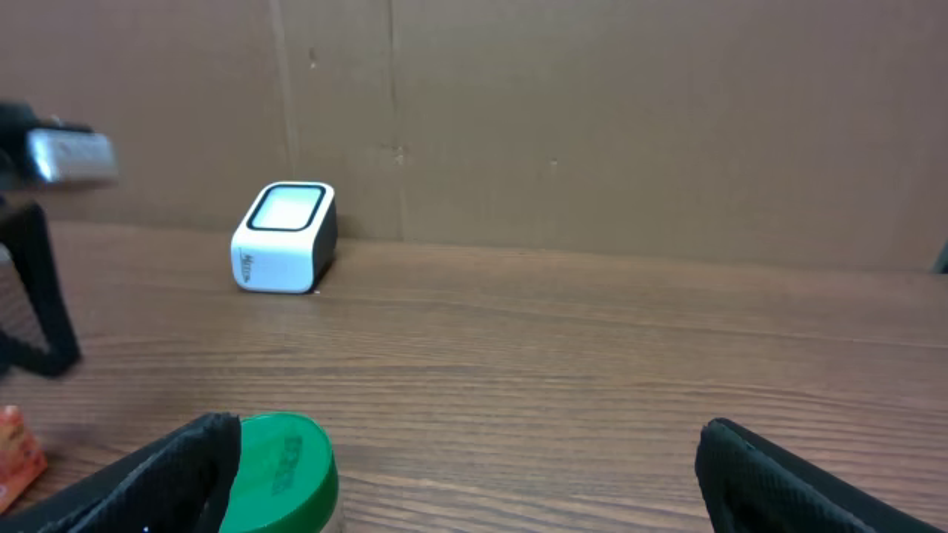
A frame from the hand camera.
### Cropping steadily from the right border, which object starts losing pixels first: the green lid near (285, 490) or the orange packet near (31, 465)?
the green lid

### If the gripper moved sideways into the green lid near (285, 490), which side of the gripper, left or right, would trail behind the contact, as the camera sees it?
right

